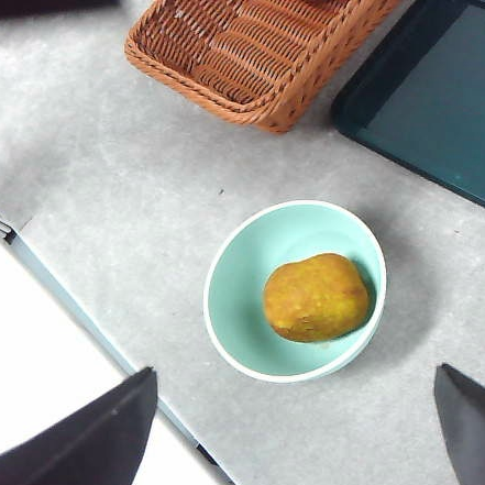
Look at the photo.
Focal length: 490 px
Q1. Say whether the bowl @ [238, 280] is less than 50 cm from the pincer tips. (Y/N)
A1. Y

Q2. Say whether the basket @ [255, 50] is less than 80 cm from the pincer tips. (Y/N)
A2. Y

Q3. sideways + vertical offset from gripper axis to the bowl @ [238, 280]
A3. left by 4.1 cm, down by 6.6 cm

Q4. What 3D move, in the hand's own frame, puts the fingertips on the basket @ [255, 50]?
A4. left by 3.7 cm, up by 8.9 cm, forward by 39.8 cm

